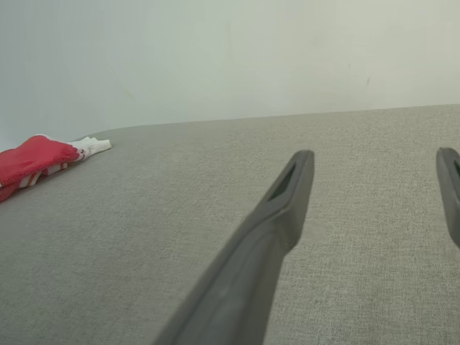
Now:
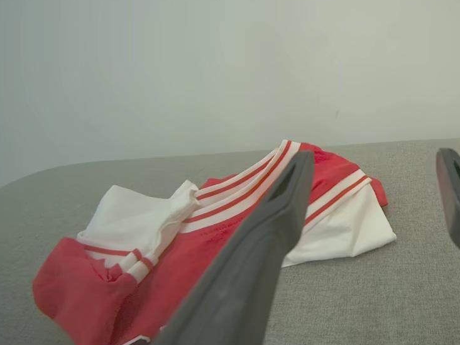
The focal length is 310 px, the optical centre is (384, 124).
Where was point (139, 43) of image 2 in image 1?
[176, 10]
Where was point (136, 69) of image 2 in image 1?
[174, 36]
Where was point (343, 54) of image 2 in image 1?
[377, 18]
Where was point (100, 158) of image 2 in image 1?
[143, 124]
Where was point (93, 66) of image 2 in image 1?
[134, 34]
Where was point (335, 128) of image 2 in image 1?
[368, 94]
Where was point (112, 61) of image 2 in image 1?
[152, 29]
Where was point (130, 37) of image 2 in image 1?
[168, 4]
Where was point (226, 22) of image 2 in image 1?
out of view
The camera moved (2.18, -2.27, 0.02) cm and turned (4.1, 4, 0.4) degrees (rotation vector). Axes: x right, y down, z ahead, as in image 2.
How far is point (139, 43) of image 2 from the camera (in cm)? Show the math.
In image 1: (176, 10)
Lens distortion: too large to triangulate
Estimated depth ≈ 59.0 cm
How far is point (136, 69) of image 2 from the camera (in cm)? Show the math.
In image 1: (174, 36)
Lens distortion: too large to triangulate
Estimated depth ≈ 60.9 cm
